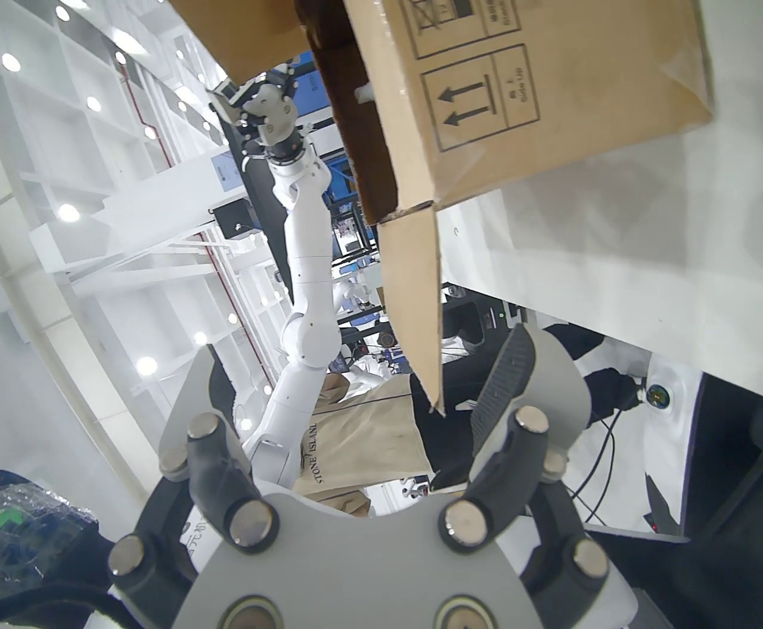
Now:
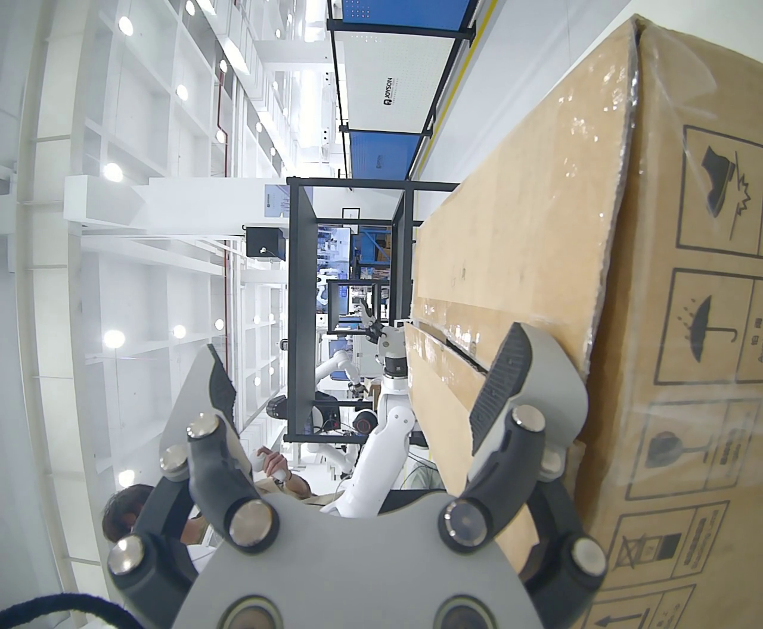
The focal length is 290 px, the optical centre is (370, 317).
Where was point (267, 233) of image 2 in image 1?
[235, 208]
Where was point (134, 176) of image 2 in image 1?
[88, 208]
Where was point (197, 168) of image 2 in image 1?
[141, 173]
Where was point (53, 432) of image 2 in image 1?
[131, 455]
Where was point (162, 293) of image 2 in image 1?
[169, 307]
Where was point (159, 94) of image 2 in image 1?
[73, 117]
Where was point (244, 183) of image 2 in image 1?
[190, 166]
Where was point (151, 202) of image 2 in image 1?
[116, 225]
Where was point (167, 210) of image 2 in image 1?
[134, 226]
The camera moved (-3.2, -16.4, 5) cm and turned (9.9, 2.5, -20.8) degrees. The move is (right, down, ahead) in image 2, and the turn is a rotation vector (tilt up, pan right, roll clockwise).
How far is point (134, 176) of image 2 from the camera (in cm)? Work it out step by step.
Same point in image 1: (88, 208)
Lens distortion: too large to triangulate
Estimated depth ≈ 337.1 cm
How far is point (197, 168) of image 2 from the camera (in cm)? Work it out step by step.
Same point in image 1: (141, 173)
Lens distortion: too large to triangulate
Estimated depth ≈ 423.8 cm
